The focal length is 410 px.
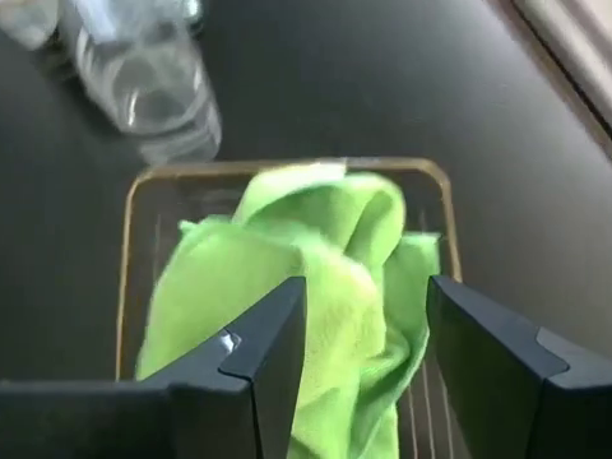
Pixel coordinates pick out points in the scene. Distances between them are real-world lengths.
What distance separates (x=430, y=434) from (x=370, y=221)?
22.6 cm

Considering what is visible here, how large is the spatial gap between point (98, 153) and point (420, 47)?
1.196 ft

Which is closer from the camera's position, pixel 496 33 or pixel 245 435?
pixel 245 435

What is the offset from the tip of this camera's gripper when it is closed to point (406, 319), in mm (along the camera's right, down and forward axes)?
(55, 49, 195)

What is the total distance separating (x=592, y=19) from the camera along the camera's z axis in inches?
19.55

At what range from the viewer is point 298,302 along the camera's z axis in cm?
9.1

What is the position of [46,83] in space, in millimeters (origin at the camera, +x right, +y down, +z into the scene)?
(-265, -150, 443)

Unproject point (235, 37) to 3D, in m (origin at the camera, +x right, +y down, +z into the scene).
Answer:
(-0.077, -0.212, 0.463)

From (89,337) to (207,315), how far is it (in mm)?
195

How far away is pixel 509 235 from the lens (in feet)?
1.375

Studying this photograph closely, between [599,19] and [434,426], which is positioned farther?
[599,19]

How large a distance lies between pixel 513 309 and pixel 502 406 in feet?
1.235

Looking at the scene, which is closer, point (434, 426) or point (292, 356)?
point (292, 356)

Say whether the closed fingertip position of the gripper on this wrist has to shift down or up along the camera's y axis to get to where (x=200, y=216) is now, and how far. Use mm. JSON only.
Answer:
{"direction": "up", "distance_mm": 31}

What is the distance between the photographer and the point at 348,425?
10.49 inches

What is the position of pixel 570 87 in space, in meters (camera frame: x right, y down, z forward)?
(0.313, -0.169, 0.465)

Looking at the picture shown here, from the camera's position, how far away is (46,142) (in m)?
0.427

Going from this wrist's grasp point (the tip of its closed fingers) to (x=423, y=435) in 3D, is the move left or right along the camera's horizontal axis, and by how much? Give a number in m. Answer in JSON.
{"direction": "right", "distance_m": 0.088}

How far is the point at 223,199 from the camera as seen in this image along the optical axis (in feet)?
1.361

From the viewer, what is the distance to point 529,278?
408mm

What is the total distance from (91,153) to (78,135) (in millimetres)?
24

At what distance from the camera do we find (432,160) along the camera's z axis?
435mm

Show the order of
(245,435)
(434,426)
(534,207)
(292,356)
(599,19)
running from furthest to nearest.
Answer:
(599,19)
(534,207)
(434,426)
(292,356)
(245,435)

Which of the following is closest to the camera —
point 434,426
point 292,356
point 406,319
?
point 292,356

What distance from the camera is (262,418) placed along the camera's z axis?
0.063m

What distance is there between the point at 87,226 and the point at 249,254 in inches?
9.16

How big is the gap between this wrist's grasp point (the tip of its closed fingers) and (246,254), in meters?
0.153
